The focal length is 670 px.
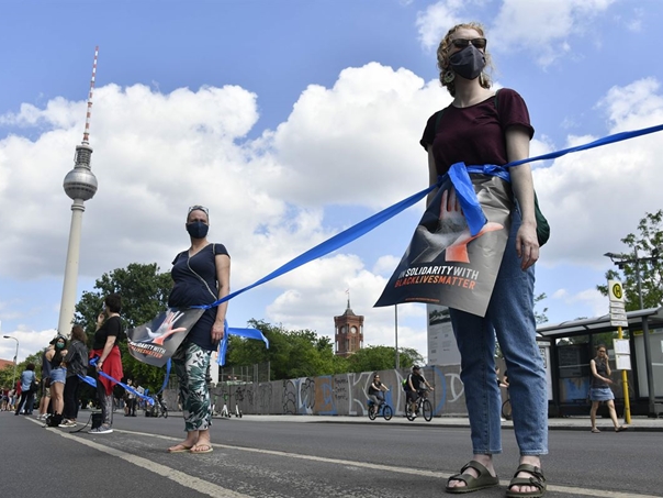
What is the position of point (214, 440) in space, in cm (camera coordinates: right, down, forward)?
(-124, 202, 709)

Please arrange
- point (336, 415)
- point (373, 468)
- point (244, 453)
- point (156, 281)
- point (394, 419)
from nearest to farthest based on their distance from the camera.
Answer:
1. point (373, 468)
2. point (244, 453)
3. point (394, 419)
4. point (336, 415)
5. point (156, 281)

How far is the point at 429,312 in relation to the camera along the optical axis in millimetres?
36085

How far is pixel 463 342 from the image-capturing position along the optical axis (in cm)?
309

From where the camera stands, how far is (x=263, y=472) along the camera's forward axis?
3.66 metres

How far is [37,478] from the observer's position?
367 cm

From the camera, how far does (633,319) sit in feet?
57.2

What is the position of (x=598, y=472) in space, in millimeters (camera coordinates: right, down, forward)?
(1589, 1325, 4016)

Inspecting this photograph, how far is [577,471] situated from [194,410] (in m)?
2.83

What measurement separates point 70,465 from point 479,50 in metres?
3.49

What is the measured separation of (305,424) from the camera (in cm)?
1790

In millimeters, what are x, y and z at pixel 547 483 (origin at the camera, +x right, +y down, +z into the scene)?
(1026, 1112, 3209)

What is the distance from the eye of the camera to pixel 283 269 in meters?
3.79

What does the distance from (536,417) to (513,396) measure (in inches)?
5.1

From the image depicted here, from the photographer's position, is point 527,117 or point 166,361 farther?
point 166,361

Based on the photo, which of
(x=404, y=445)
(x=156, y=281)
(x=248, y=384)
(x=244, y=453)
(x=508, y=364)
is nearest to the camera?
(x=508, y=364)

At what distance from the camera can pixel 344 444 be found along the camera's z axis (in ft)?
22.9

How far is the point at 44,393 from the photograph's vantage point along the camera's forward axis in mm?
16836

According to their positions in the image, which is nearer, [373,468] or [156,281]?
[373,468]

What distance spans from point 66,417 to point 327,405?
24210 millimetres

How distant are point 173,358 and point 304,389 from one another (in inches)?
1276

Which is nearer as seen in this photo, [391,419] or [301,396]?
[391,419]

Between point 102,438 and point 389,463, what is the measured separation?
404 cm
